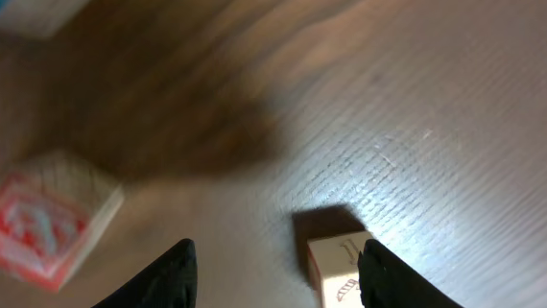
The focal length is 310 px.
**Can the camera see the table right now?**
Yes

